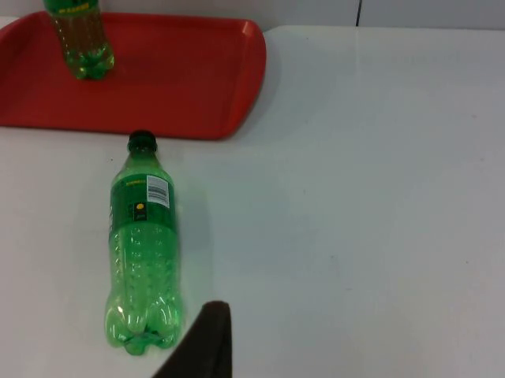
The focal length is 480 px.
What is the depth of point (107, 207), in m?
0.512
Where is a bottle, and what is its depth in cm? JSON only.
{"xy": [144, 303], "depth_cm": 39.0}
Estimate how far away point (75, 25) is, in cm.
59.2
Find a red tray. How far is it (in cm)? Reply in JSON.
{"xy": [185, 79], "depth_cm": 65.0}
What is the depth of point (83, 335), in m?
0.419
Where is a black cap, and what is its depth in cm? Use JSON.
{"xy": [143, 139], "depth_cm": 51.7}
